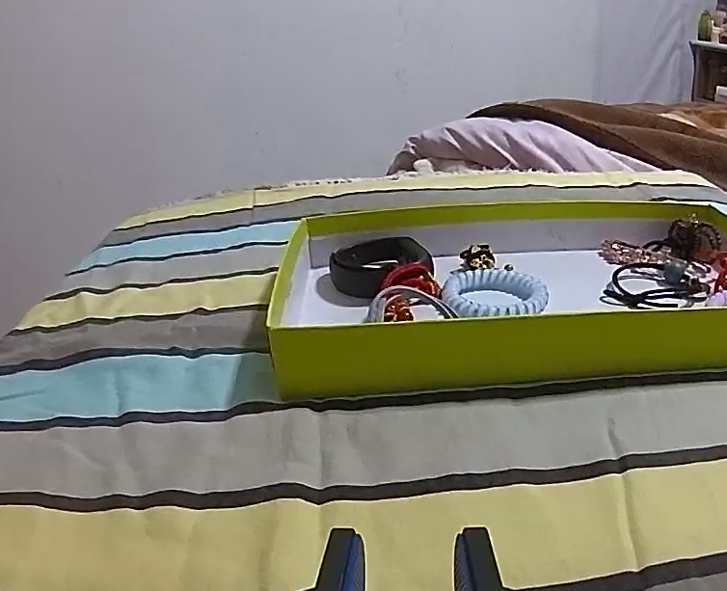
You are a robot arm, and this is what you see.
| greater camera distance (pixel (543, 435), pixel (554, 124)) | pixel (554, 124) |
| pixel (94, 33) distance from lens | 111.4 cm |
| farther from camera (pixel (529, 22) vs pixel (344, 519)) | pixel (529, 22) |
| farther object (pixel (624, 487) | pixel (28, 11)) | pixel (28, 11) |
